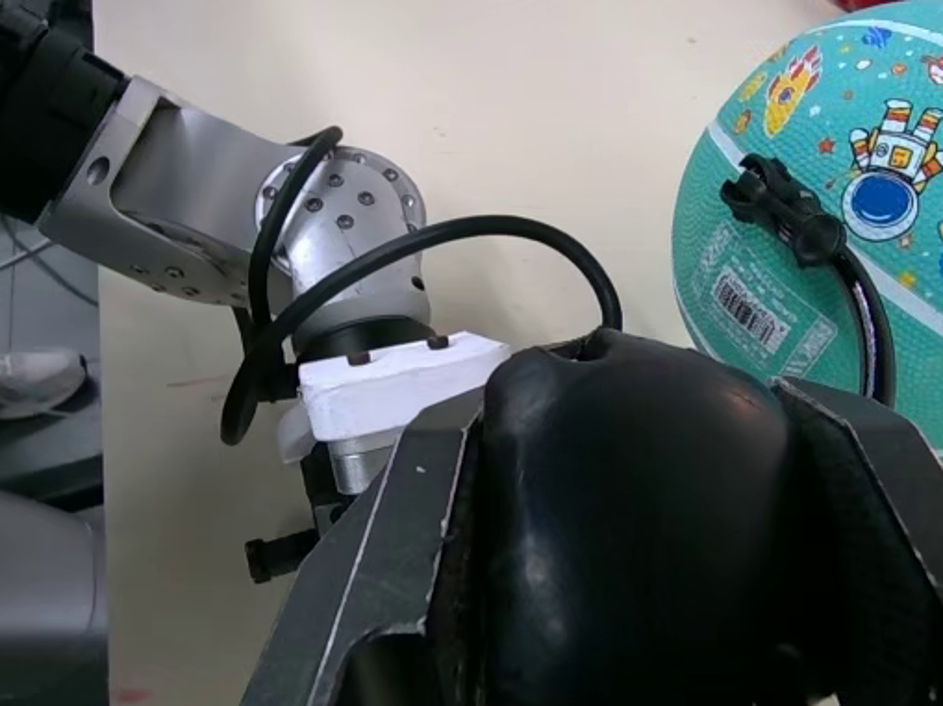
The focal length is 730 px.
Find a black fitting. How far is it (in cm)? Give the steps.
Pixel: (766, 199)
Endpoints: (768, 230), (806, 190)
Size in the image = √((806 − 768)² + (230 − 190)²) = 55 px
Real size ≈ 1.5 cm
Depth = focal length × real size / size in the image = 730 × 1.5 / 55 = 19.9 cm
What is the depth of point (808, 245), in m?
0.180
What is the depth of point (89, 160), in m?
0.214
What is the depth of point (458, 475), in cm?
7.1
